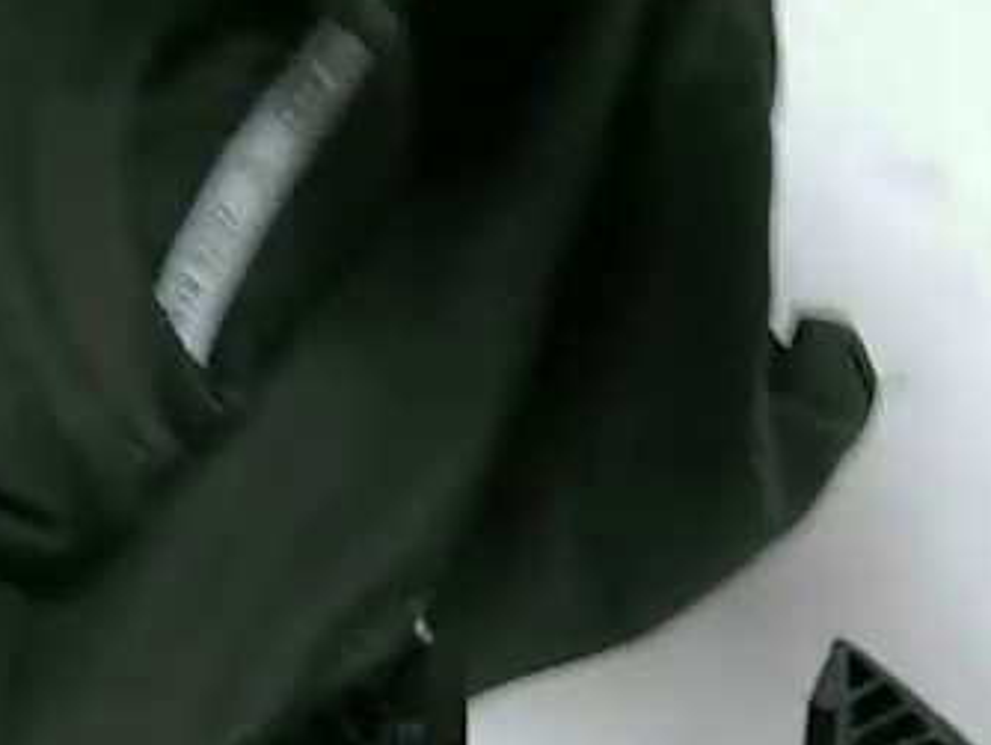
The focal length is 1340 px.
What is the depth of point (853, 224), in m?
0.249
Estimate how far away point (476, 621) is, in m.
0.247
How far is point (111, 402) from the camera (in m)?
0.241
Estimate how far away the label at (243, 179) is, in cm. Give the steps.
Real span ≈ 1.5 cm
Opposite edges: (214, 163), (286, 204)
Apparent span = √((286 − 214)² + (204 − 163)²) = 83 px
Distance = focal length × real span / apparent span = 1340 × 1.5 / 83 = 24.2 cm
